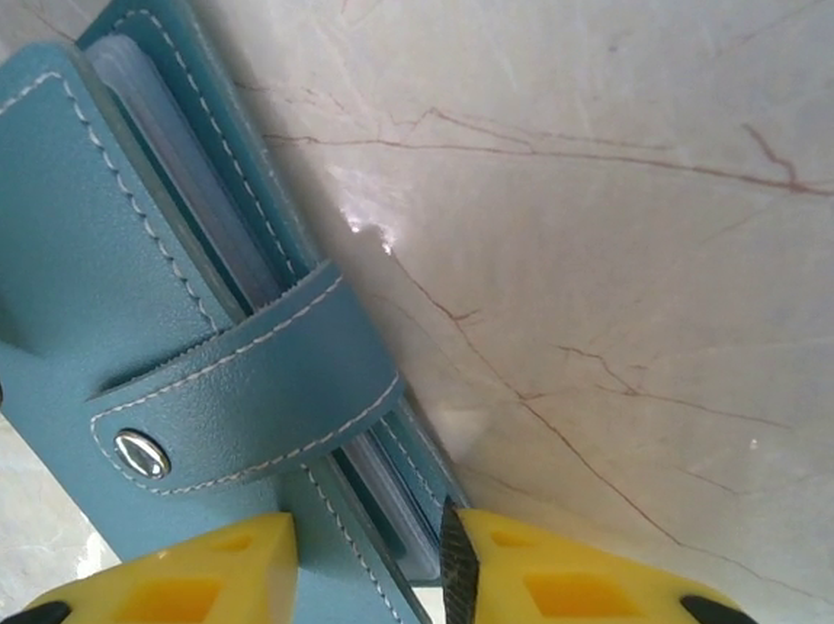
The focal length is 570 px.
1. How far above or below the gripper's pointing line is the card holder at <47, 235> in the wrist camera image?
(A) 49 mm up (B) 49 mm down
A
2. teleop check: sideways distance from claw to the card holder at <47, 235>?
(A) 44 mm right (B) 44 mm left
B
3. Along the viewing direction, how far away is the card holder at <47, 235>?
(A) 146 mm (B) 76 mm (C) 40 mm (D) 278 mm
B
